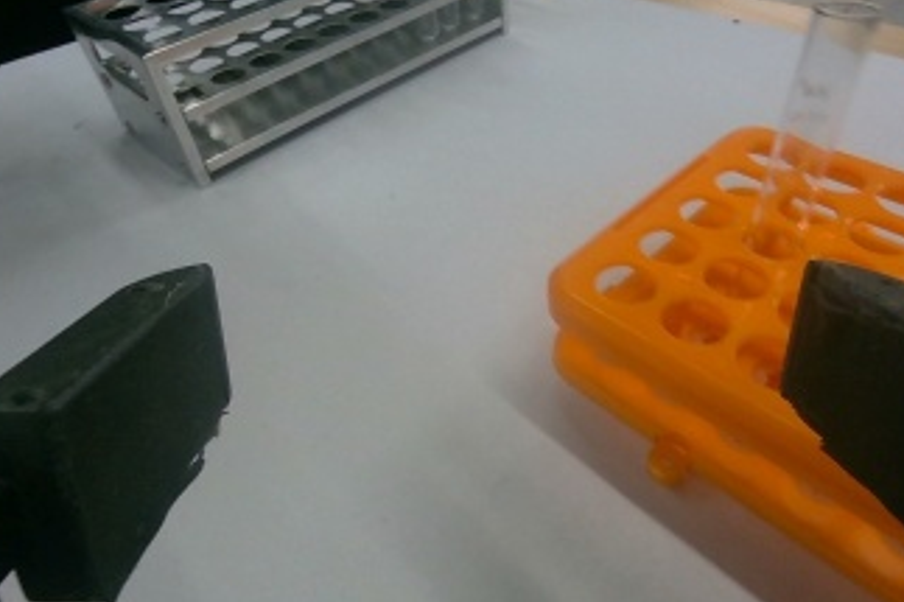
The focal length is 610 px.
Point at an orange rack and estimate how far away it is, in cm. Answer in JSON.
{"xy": [670, 301], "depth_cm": 17.1}
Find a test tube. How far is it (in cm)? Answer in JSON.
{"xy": [846, 21], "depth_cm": 14.7}
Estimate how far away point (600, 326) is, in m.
0.171
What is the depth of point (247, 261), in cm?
27.6
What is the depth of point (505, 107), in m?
0.357
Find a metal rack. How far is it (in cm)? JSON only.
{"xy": [228, 57], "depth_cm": 31.2}
